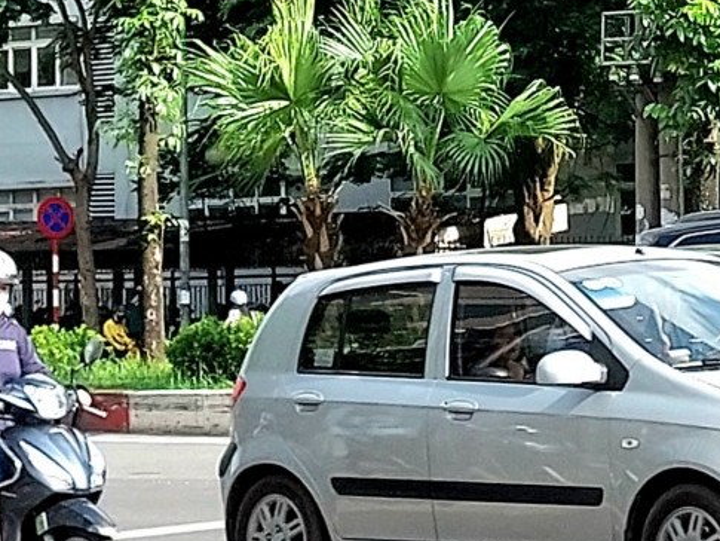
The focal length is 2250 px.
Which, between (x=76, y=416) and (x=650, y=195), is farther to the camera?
(x=650, y=195)

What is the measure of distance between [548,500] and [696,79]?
14578mm

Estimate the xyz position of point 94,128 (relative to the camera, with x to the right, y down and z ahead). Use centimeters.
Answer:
(-472, -252, 4004)

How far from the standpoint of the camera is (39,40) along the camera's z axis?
5063 cm

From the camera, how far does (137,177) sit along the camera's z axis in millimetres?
30490

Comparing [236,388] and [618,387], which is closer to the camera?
[618,387]

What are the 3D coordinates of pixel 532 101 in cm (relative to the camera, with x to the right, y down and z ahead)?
(178, -174, 2325)

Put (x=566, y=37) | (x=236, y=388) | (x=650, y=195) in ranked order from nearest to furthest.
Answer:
(x=236, y=388) → (x=650, y=195) → (x=566, y=37)

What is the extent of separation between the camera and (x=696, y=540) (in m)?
9.42

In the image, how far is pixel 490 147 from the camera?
75.1 feet

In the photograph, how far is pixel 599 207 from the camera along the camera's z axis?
42.6 meters

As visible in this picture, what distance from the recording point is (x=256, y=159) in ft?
75.9

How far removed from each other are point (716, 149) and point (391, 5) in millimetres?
8601

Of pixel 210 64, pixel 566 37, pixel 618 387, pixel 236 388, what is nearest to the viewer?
pixel 618 387

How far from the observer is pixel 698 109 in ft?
79.0

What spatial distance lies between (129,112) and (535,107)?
38.2 feet

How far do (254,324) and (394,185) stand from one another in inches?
764

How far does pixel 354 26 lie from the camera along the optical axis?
23.3 meters

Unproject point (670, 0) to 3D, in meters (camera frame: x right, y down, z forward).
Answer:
(3.28, -2.85, 23.73)

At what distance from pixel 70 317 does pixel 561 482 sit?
35.3 metres

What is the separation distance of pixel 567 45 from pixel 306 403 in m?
23.9

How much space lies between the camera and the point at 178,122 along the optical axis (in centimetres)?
3045

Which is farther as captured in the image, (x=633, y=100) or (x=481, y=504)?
(x=633, y=100)
